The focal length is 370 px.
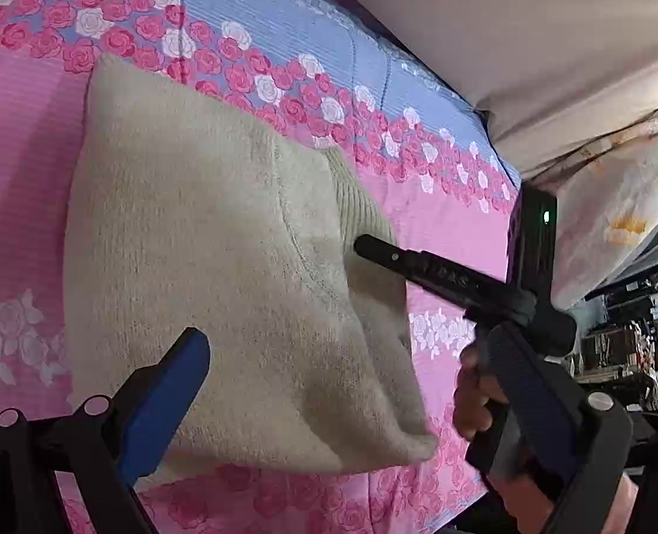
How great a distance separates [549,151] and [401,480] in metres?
0.70

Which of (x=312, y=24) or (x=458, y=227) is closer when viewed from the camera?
(x=312, y=24)

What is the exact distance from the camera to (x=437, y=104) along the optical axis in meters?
0.56

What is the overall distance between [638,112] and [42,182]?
92.6 centimetres

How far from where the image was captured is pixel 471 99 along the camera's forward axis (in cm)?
60.0

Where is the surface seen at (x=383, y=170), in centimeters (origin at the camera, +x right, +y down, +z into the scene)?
(6.6, -11.6, 43.0)

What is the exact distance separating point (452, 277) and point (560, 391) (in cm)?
15.3

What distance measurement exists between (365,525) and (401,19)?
646 millimetres

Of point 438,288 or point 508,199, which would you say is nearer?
point 438,288

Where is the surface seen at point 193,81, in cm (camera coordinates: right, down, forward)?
(-11.9, -15.6, 27.2)

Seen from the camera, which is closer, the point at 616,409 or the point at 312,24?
the point at 616,409

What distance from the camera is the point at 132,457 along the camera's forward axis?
0.236ft

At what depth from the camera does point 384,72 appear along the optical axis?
47.4cm

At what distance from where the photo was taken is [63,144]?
19.9 cm

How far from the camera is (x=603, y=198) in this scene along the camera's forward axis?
0.62 meters

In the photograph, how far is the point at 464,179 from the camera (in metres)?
0.58

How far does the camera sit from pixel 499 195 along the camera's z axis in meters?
0.68

